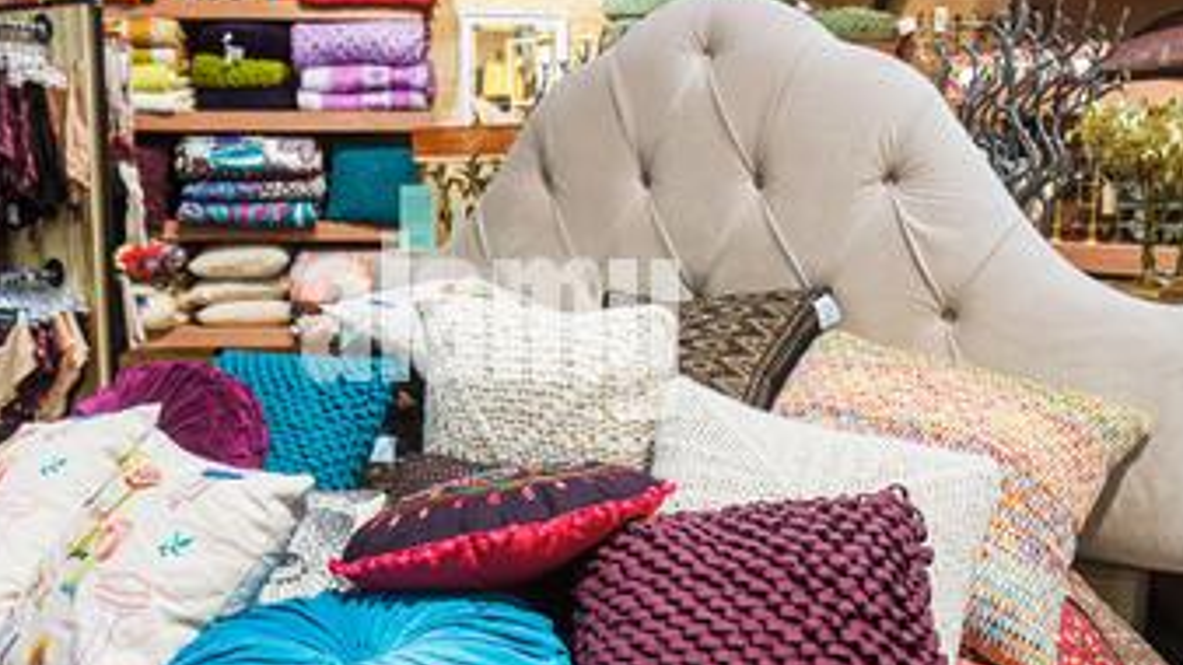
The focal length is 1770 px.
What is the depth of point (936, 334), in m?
2.545
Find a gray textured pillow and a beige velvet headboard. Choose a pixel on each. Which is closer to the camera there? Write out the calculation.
Gray textured pillow: at (827, 467), depth ~ 208.2 cm
Beige velvet headboard: at (873, 232), depth ~ 260.4 cm
Compare the depths: 208.2 < 260.4
Closer: gray textured pillow
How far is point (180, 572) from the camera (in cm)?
193.9
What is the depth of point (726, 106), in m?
2.803
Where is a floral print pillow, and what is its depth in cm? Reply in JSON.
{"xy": [138, 596], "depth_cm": 191.7}
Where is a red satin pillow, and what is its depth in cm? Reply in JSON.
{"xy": [495, 526], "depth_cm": 188.7}
